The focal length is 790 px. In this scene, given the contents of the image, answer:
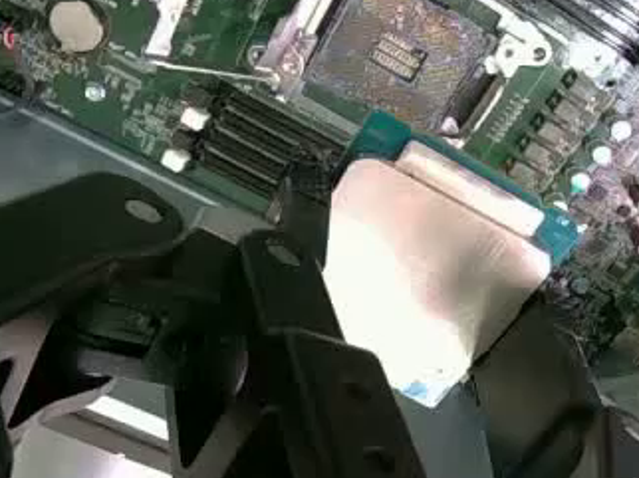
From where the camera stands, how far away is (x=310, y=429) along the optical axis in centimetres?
7.6

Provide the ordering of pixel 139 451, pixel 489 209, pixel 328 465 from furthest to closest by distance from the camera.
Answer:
pixel 139 451 > pixel 489 209 > pixel 328 465

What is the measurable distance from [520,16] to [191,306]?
0.24m

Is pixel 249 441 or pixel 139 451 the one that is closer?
pixel 249 441

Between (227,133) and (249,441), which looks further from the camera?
(227,133)

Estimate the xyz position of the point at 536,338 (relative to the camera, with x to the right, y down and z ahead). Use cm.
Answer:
(4.0, 1.8, 14.1)

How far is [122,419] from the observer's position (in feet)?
0.72

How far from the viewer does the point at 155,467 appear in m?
0.23

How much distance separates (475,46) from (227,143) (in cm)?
10.7

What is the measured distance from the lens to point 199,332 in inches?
4.17

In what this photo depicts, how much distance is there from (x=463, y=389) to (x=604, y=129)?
0.404ft

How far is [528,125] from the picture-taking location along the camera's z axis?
12.81 inches

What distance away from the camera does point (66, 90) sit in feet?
1.09

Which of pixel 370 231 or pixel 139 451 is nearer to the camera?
pixel 370 231

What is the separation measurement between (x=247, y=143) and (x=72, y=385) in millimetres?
241

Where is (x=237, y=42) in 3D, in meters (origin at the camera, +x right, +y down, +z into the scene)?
(-0.032, -0.076, 0.318)

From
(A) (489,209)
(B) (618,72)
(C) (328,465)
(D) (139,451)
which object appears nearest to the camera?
(C) (328,465)

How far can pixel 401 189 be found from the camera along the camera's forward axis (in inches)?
5.44

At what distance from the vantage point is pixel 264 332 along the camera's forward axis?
9.2cm

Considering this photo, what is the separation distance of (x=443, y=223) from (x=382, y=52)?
0.600 ft

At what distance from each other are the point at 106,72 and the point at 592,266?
22.7 cm

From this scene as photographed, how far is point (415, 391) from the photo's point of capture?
0.531 ft

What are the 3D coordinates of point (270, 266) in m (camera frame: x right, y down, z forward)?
(-0.006, 0.004, 0.106)
